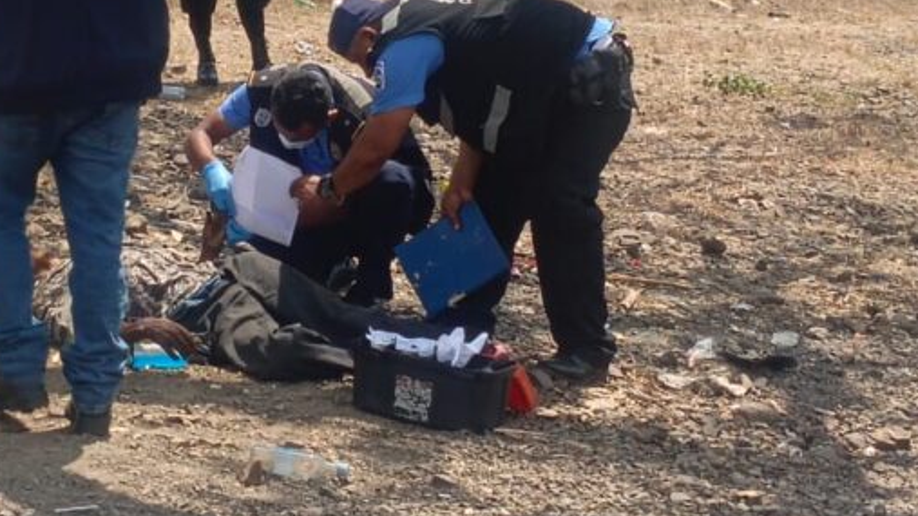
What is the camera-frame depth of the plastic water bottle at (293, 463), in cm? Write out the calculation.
Edges: (248, 465), (351, 467)
Physical span across the line of sight: about 24.6 cm
Apparent span = sqrt((351 - 248)^2 + (467 - 465)^2) = 103 px
Focal length: about 2190 px
Distance from the camera = focal length * physical span / apparent span = 2190 * 24.6 / 103 = 523.0 cm
